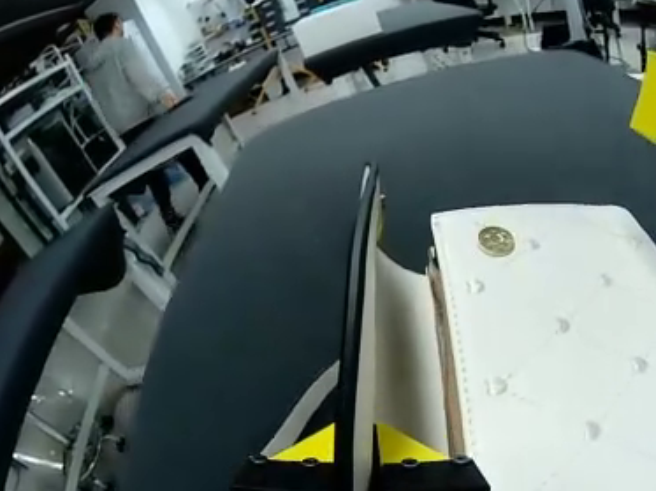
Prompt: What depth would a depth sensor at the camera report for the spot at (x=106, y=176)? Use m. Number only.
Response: 1.39

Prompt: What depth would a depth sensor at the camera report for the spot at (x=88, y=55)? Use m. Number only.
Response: 3.26

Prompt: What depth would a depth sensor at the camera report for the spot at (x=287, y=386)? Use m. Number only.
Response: 0.25

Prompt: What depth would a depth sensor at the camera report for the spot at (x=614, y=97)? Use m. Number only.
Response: 0.38

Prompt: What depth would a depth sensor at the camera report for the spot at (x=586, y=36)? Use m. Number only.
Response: 1.43

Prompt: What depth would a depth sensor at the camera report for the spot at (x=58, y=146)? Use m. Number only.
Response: 2.71

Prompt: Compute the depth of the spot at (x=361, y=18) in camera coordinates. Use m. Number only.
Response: 1.30

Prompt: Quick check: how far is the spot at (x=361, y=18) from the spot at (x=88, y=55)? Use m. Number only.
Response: 3.76

